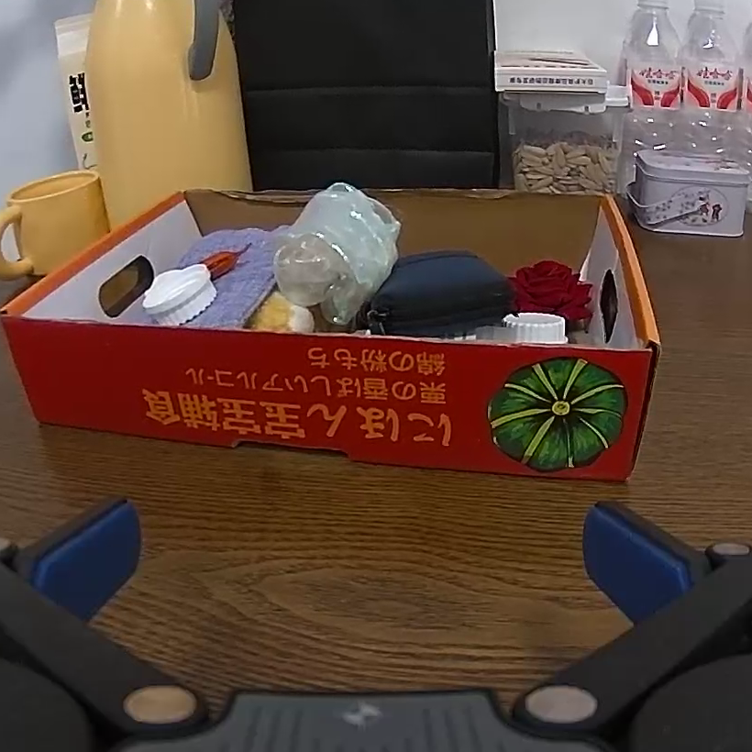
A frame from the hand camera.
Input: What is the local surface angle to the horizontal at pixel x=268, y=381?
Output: 87 degrees.
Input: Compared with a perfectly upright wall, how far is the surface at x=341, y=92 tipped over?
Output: 5 degrees.
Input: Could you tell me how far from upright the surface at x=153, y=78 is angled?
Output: 2 degrees.
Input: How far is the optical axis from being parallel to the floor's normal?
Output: 59 degrees.
